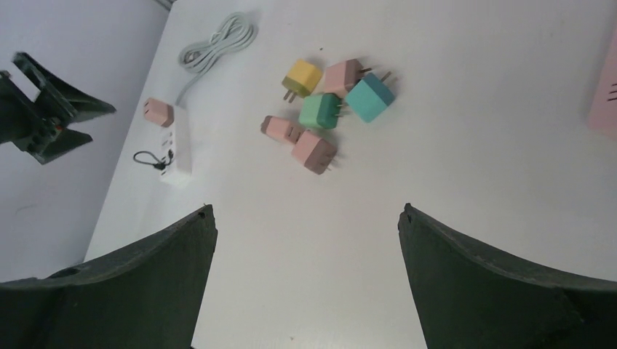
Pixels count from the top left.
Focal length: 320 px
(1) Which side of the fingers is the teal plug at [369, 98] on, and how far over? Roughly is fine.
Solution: right: 7 cm
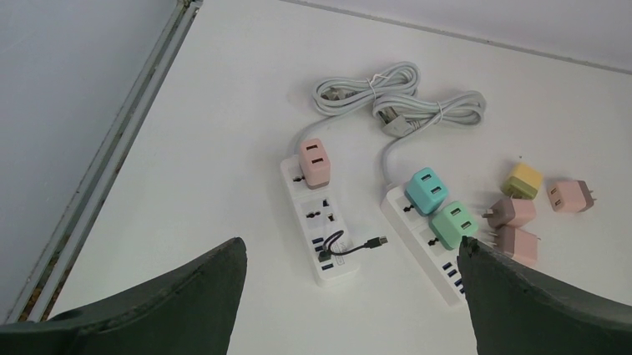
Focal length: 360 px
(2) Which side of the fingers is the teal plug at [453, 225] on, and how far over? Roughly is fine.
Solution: right: 11 cm
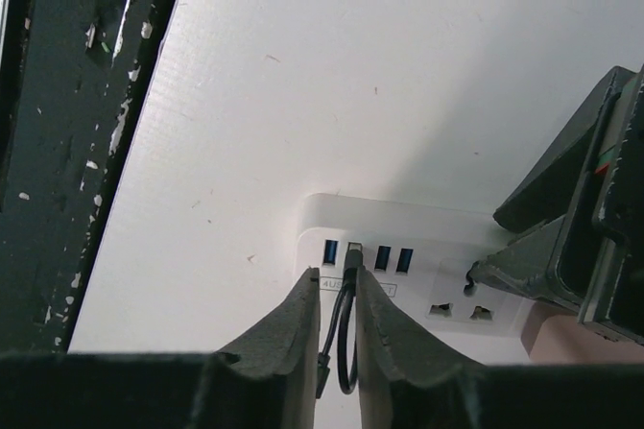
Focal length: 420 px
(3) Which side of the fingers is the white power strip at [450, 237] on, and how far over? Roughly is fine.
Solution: right: 5 cm
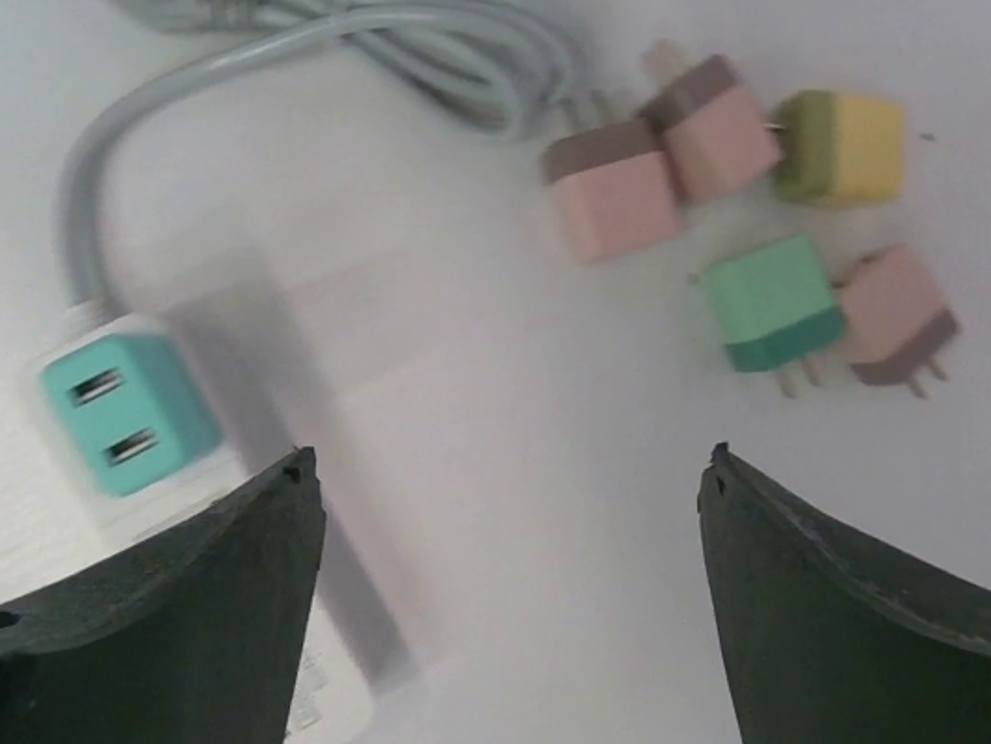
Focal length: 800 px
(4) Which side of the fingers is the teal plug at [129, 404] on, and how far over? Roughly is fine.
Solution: left: 10 cm
